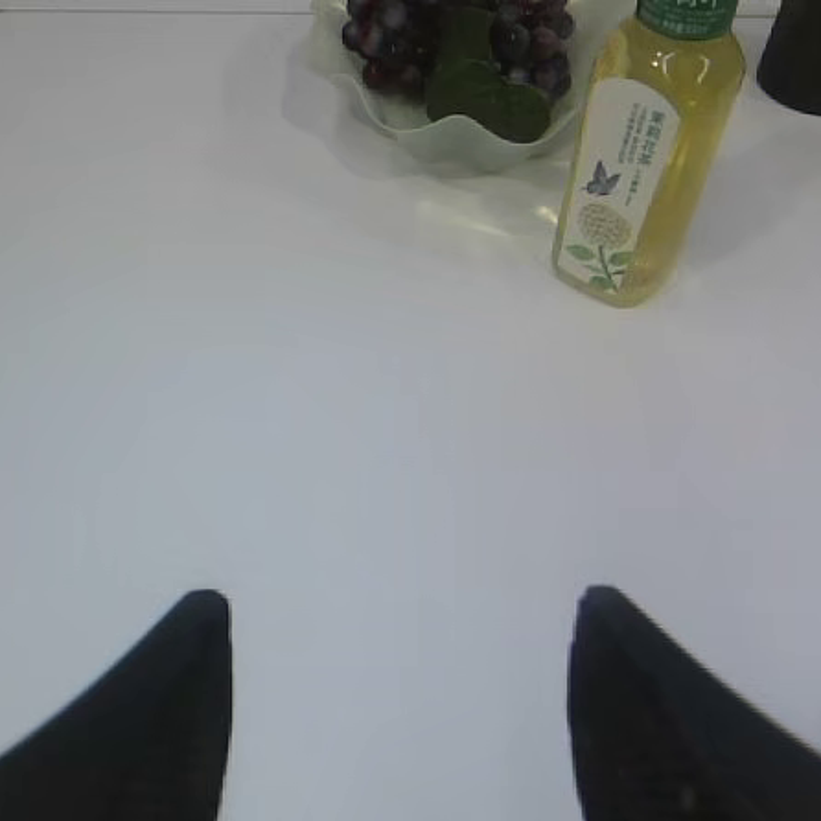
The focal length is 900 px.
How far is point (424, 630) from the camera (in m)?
0.357
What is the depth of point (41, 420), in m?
0.411
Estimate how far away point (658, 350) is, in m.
0.449
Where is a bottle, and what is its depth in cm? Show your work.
Pixel: (667, 78)
Edges: (585, 119), (709, 165)
Apparent size = sqrt((709 - 585)^2 + (165 - 119)^2) = 132 px
Physical size ≈ 5.9 cm
Depth = focal length * physical size / apparent size = 900 * 5.9 / 132 = 40.2 cm
